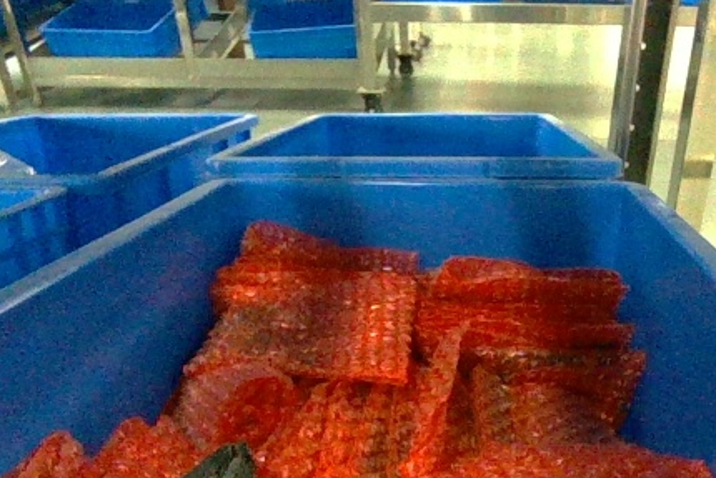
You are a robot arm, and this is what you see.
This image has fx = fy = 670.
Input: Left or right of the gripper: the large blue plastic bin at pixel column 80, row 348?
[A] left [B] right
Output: A
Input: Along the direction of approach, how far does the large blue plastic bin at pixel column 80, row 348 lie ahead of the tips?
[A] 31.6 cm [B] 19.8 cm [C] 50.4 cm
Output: B
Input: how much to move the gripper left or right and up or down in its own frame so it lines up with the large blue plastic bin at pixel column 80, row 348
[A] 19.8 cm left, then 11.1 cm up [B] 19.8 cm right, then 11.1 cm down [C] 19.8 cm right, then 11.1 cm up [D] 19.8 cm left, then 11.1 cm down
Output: D
